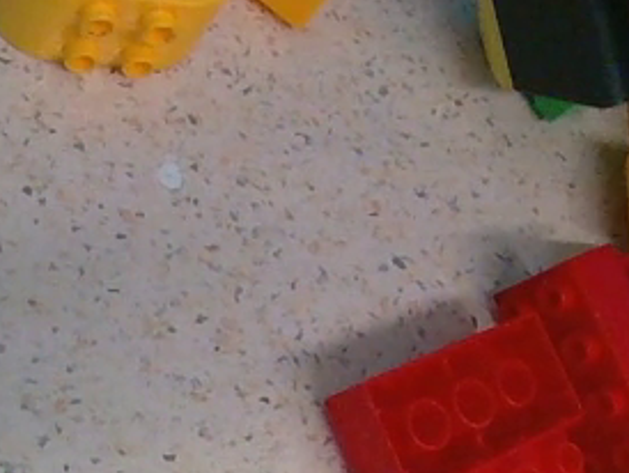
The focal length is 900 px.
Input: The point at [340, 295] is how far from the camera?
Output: around 255 mm
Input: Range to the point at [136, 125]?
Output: around 243 mm
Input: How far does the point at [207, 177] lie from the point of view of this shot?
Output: around 248 mm
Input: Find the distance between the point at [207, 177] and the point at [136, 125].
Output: around 24 mm
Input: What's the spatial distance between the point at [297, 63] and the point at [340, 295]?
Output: around 74 mm
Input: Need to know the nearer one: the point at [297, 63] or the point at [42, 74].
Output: the point at [42, 74]
